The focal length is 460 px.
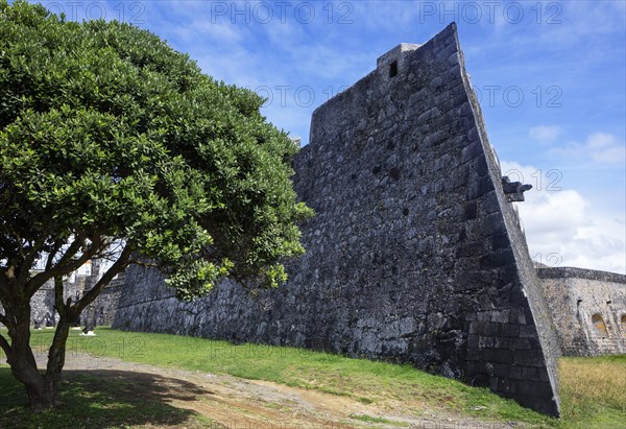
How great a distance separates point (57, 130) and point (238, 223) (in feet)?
8.87

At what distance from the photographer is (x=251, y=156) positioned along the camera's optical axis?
688cm

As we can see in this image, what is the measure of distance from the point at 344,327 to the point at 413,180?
4530mm

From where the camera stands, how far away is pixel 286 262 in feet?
53.8

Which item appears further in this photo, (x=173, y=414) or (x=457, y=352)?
(x=457, y=352)

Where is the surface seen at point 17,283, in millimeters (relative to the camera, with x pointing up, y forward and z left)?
(-1020, 6828, 4381)

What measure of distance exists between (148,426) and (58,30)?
5678 millimetres

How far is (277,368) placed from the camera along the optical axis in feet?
36.9

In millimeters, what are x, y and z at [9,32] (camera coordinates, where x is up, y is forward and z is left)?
(2321, 5895, 3875)

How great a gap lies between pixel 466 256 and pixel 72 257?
25.1ft

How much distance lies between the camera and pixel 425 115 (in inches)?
478

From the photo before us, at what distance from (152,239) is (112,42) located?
3.51m

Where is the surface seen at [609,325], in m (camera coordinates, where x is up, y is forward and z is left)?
(-5.63, 23.48, -15.12)

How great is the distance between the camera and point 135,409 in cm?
716

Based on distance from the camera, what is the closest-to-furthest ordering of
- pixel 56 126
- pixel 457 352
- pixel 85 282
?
pixel 56 126, pixel 457 352, pixel 85 282

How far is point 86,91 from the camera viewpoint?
19.1 ft

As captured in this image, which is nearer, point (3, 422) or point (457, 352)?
point (3, 422)

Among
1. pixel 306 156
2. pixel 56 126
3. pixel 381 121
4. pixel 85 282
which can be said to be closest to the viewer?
pixel 56 126

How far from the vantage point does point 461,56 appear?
11.8 m

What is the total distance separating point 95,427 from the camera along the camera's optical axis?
6.21 metres

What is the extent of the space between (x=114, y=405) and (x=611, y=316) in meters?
24.9

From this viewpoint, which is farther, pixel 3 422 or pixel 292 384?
pixel 292 384

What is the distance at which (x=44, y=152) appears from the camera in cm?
530
